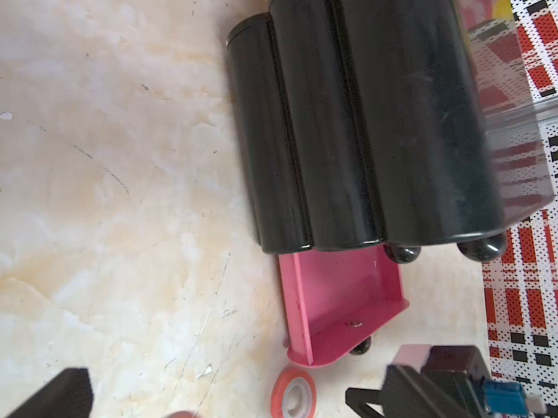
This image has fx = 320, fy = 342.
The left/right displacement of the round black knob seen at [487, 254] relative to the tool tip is 179 millimeters right.
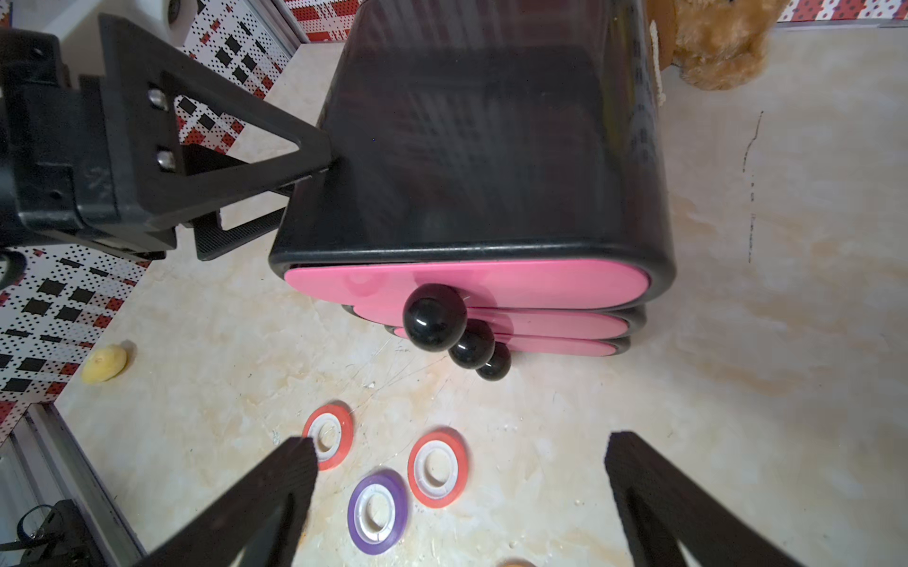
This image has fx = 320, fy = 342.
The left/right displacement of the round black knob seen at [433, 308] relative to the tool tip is 11 millimeters left.
